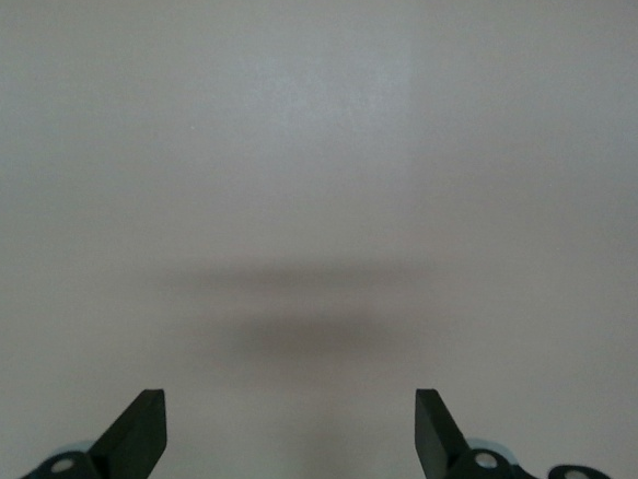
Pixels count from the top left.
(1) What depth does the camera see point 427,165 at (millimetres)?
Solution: 544 mm.
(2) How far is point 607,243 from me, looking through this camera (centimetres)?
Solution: 56.5 cm.
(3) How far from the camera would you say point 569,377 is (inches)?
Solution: 23.5 in.
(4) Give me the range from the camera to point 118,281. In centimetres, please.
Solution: 56.6 cm.
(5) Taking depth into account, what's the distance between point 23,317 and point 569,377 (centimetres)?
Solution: 76.2 cm.
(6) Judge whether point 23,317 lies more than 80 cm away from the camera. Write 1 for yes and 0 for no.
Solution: 0
